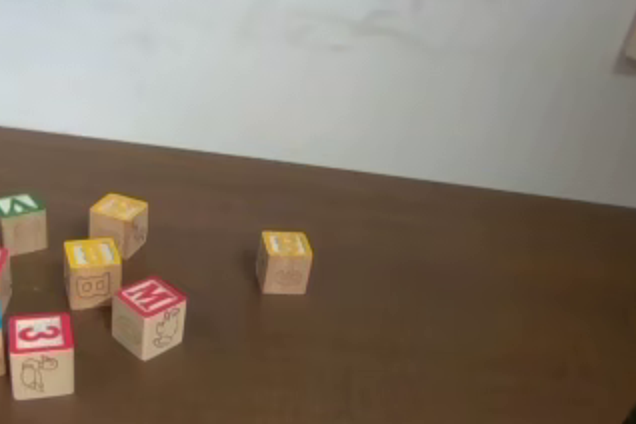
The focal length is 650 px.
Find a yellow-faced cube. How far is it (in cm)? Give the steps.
Position in the image: (119, 213)
Endpoints: (91, 223), (147, 228)
Apparent size = √((147 - 91)² + (228 - 223)²) = 56 px
Real size ≈ 3.9 cm
Depth = focal length · real size / apparent size = 650 · 3.9 / 56 = 45.3 cm
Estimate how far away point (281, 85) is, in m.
0.589
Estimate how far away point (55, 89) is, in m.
0.598
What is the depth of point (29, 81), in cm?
59.4
